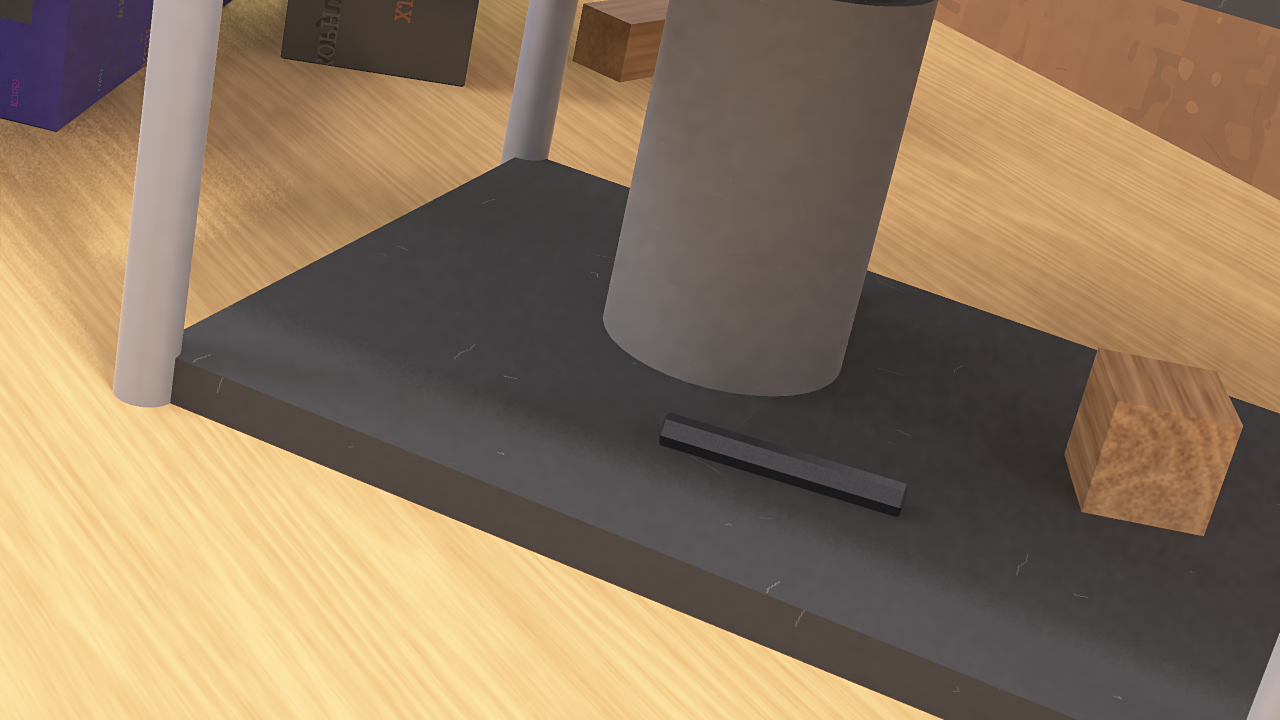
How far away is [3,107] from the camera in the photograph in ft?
2.286

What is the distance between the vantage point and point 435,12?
806mm

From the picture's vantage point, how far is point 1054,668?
49.1cm

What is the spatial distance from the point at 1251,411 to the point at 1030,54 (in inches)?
19.74

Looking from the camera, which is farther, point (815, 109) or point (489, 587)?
point (815, 109)

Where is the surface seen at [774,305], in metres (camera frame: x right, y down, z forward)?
(0.036, -0.015, 0.579)

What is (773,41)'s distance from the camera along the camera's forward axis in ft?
1.800

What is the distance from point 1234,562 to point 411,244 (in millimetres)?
253

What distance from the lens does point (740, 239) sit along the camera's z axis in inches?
22.48

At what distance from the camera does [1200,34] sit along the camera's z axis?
1.029m

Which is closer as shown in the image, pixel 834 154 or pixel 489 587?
pixel 489 587

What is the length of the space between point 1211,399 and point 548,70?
0.256m

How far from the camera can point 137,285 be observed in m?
0.530

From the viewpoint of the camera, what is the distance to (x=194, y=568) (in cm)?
48.2

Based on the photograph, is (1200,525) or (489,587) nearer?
(489,587)

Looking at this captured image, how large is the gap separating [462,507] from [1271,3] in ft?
0.738

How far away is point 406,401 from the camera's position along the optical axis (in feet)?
1.794

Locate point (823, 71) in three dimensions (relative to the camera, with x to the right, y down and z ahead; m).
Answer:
(0.047, -0.074, 0.551)

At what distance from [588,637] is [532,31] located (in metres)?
0.279

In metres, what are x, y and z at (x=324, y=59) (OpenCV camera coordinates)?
(-0.120, -0.114, 0.810)

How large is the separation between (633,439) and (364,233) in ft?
0.523
